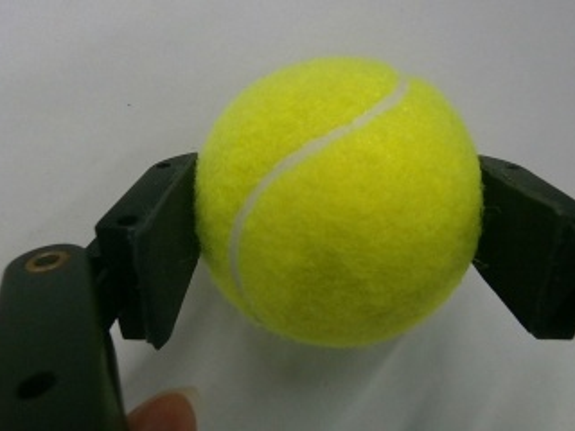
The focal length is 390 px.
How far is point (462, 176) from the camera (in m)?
0.065
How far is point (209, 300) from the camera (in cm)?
11.2
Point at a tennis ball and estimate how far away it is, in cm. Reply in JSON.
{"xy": [336, 200], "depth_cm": 5.8}
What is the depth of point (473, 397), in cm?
11.6
